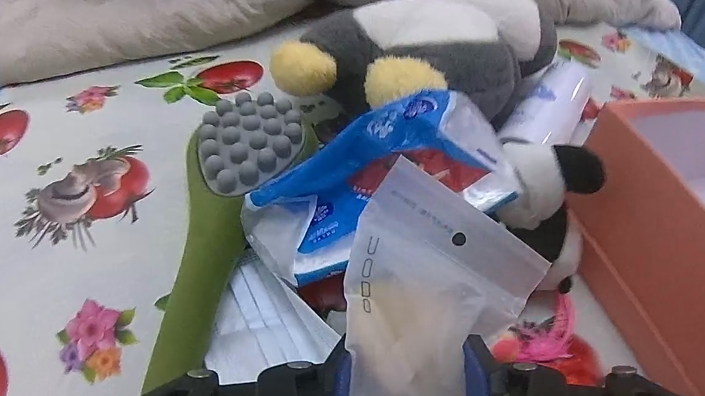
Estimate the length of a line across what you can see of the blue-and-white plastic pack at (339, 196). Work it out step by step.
True size ≈ 16.4 cm
Endpoints: (246, 234), (496, 135)
Size in pixels = √((496 - 246)² + (234 - 135)²) = 269 px
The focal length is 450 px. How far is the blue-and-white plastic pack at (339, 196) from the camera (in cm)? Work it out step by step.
Distance = focal length × true size / size in pixels = 450 × 16.4 / 269 = 27.4 cm
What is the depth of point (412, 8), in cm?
34.7
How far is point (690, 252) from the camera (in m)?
0.243
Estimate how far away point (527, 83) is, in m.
0.439
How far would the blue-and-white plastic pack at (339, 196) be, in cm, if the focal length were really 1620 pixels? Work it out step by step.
Distance = focal length × true size / size in pixels = 1620 × 16.4 / 269 = 98.8 cm
